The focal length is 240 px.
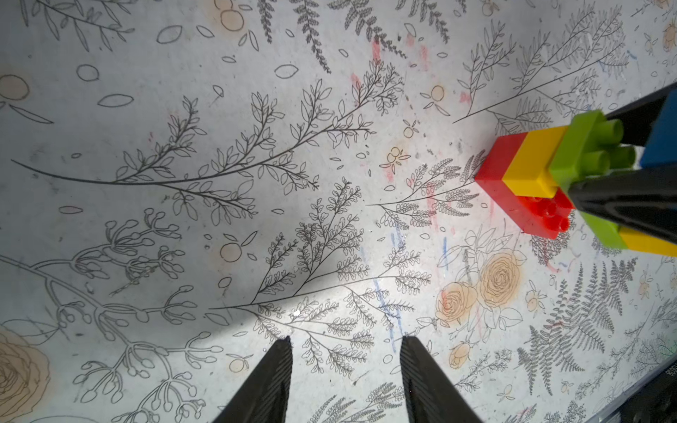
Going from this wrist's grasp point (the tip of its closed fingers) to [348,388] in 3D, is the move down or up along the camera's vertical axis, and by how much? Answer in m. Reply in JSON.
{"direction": "down", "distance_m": 0.047}

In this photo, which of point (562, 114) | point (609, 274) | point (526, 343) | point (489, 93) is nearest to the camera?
point (489, 93)

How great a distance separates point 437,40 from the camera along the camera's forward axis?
13.0 cm

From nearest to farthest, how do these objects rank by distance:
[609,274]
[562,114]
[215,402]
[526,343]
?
1. [215,402]
2. [562,114]
3. [526,343]
4. [609,274]

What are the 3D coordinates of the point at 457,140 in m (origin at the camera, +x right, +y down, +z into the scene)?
(0.069, -0.040, 0.143)

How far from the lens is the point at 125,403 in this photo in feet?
0.346

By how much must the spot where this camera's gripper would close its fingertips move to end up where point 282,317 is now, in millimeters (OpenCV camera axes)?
(-31, 0, 28)

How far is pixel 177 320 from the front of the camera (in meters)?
0.108

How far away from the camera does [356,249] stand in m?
0.131

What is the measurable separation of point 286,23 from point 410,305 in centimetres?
15.5

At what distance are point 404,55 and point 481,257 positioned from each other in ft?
0.418

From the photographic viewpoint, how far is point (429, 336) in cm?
15.6

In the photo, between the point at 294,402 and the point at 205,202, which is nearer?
the point at 205,202

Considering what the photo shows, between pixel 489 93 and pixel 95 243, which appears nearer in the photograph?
pixel 95 243

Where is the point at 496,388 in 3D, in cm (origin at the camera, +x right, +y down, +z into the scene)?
(11.9, 12.7, 18.4)

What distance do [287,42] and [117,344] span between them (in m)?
0.144

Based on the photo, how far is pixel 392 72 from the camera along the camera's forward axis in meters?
0.125

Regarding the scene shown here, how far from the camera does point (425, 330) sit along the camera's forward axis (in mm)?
154

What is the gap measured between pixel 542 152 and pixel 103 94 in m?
0.193

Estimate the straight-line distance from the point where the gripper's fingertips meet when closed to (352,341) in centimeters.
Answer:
4.7

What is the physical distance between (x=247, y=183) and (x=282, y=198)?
0.056 ft

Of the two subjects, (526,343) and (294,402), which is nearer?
(294,402)

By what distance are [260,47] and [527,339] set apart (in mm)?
257

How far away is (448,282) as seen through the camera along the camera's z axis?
0.155 metres

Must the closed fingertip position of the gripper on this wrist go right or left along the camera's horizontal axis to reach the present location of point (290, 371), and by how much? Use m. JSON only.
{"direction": "left", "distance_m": 0.021}

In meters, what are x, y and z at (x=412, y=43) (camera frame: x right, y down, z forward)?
(0.037, -0.084, 0.126)

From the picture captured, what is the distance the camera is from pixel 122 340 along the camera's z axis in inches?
4.02
